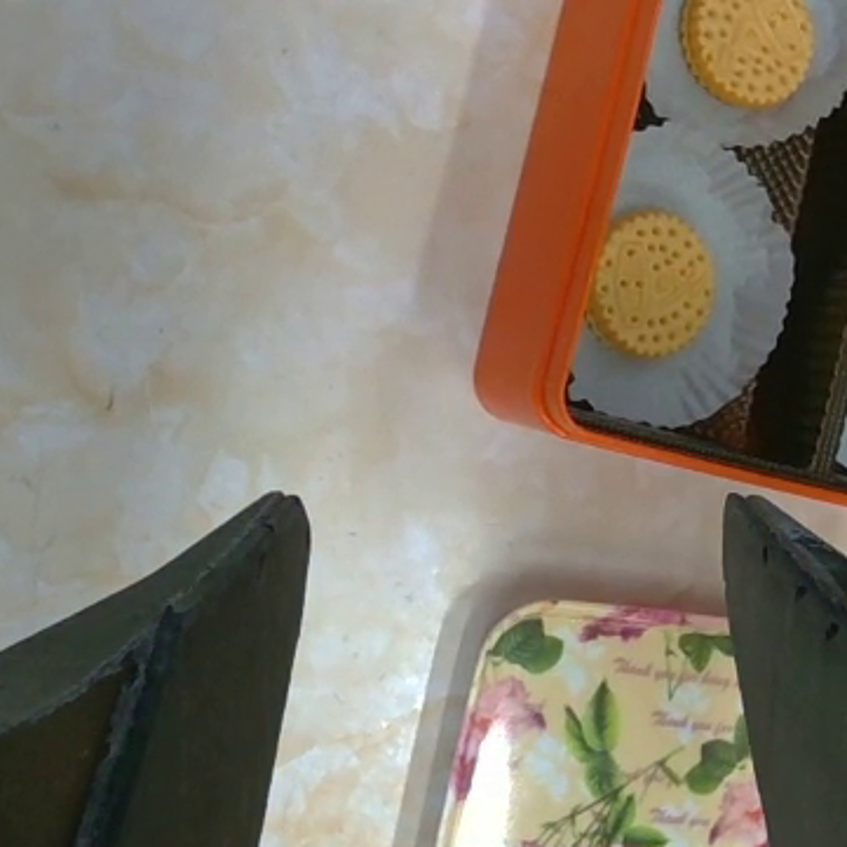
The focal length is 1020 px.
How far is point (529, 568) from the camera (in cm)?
34.2
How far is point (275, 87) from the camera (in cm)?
29.8
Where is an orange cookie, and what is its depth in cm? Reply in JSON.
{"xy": [658, 268], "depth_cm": 33.2}
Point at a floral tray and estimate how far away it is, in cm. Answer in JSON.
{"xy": [601, 824], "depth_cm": 35.5}
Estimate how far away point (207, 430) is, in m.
0.298
